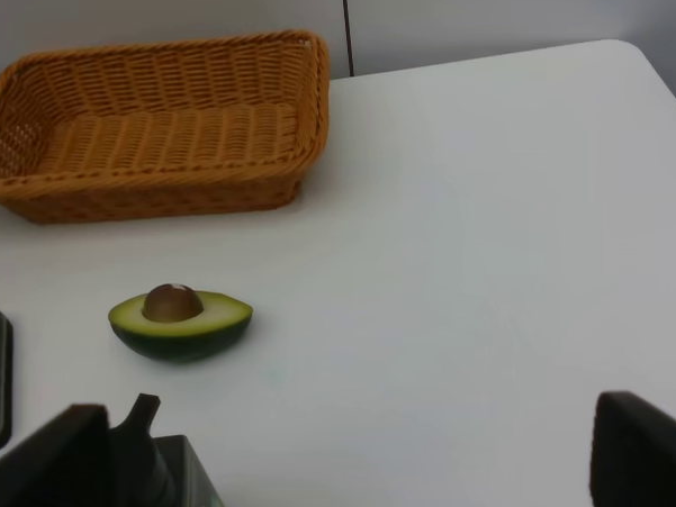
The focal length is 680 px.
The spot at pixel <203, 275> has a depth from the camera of 51.2 cm.
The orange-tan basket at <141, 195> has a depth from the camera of 51.7 cm.
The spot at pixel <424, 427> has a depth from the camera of 40.8 cm.
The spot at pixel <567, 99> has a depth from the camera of 61.8 cm.
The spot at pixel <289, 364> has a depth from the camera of 44.8 cm.
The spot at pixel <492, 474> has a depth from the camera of 38.5 cm.
